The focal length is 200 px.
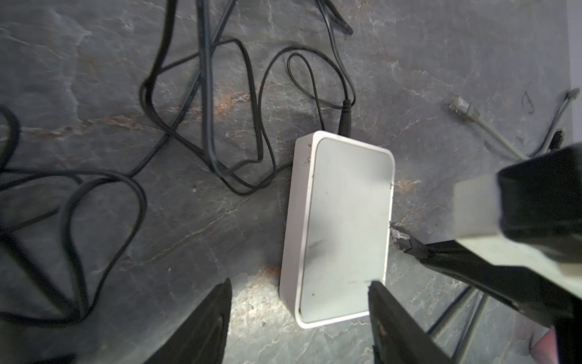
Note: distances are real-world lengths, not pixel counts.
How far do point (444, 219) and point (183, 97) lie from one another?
0.250 metres

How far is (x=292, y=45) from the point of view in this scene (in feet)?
0.457

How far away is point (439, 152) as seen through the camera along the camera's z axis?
211 mm

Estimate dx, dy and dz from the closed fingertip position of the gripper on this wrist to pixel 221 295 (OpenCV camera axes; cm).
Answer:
(-2.9, -0.6, -1.1)

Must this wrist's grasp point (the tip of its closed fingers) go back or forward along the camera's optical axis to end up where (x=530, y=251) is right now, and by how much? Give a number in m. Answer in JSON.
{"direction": "back", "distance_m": 0.021}

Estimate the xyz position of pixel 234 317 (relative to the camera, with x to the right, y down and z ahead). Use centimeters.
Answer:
(-3.5, 7.5, 11.9)

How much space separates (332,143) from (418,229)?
0.134 m

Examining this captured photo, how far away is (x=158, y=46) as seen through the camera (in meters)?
0.105

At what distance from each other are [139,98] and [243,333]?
13.3 centimetres

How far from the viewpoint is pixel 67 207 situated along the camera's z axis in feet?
0.293

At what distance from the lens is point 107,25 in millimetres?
97

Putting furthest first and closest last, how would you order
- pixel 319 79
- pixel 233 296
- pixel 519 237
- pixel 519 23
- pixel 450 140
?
1. pixel 519 23
2. pixel 450 140
3. pixel 319 79
4. pixel 233 296
5. pixel 519 237

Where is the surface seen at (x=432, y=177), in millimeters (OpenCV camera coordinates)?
(137, -1, 204)

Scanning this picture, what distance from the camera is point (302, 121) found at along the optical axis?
5.55 inches

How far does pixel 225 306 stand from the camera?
8.7 cm

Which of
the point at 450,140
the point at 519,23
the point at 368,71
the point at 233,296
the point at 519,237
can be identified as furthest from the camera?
the point at 519,23

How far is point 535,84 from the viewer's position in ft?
1.091

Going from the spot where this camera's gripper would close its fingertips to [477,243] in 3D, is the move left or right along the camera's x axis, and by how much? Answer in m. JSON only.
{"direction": "right", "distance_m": 0.077}

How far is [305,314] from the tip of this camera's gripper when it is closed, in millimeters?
28

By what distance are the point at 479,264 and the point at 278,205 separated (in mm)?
145

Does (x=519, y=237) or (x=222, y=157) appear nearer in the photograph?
(x=519, y=237)

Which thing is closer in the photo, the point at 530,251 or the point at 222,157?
the point at 530,251

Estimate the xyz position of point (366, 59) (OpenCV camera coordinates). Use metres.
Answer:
(0.059, -0.092, 0.168)

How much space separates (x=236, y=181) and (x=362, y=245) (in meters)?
0.088

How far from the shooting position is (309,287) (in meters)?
0.115

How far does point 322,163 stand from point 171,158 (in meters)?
0.082

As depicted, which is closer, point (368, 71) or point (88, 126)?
point (88, 126)
